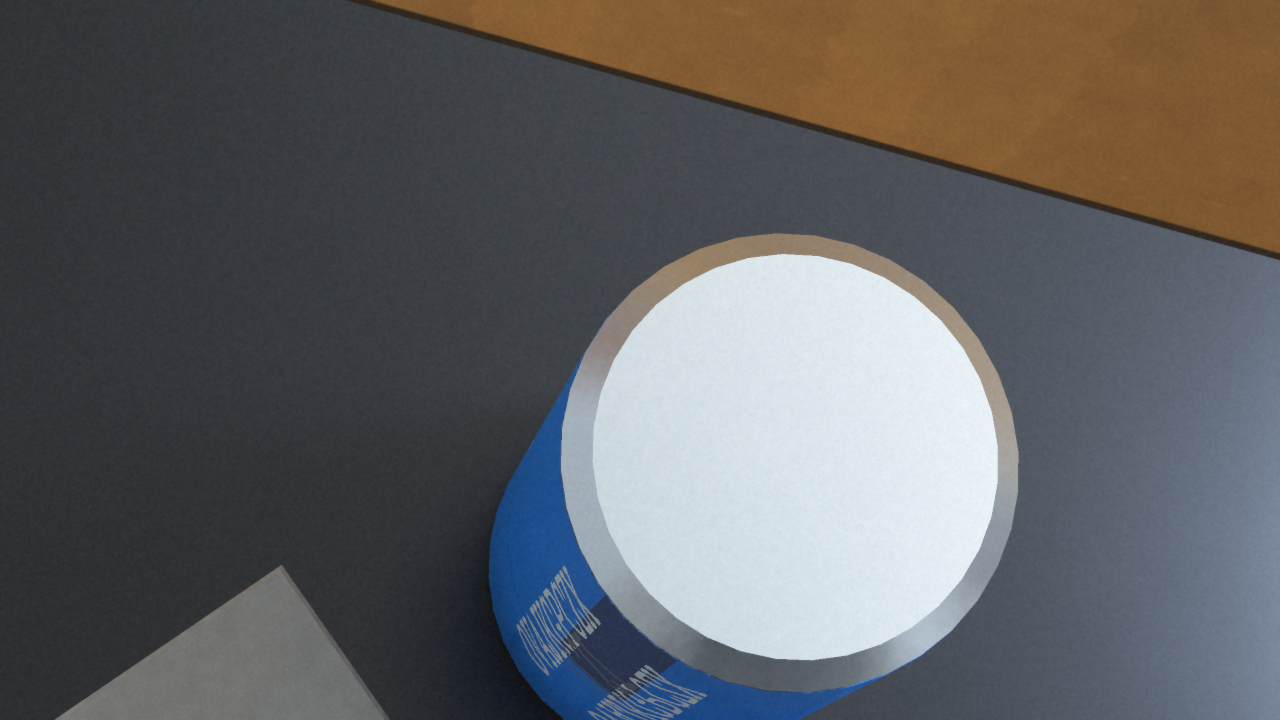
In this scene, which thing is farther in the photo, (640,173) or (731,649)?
(640,173)

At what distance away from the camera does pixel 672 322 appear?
1.506 ft

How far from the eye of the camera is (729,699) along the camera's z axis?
0.471 metres

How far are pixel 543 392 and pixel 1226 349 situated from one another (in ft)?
0.415

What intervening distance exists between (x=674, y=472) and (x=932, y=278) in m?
0.150

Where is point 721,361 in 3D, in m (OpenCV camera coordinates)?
(0.011, 0.000, 0.459)

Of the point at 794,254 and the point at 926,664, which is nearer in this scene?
the point at 794,254

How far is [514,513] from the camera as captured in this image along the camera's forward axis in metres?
0.523

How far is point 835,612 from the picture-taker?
0.454m

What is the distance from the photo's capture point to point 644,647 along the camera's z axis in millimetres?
460

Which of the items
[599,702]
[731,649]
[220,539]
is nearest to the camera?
[731,649]

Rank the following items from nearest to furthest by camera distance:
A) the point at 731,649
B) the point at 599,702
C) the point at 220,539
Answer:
the point at 731,649
the point at 599,702
the point at 220,539

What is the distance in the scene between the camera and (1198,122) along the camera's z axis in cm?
127.5

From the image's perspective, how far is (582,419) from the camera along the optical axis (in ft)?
1.496

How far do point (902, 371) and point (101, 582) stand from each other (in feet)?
0.553

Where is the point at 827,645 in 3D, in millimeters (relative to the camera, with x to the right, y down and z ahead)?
(26, 40, 453)

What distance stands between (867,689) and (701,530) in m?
0.132

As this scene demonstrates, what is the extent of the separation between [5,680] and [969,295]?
18.5 centimetres

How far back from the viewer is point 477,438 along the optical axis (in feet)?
1.890

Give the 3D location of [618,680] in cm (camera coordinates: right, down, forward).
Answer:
(-0.3, 4.9, 49.7)

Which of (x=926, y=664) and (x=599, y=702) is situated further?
(x=926, y=664)

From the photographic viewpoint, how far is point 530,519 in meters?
0.498

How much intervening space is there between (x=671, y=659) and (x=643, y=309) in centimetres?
4.9
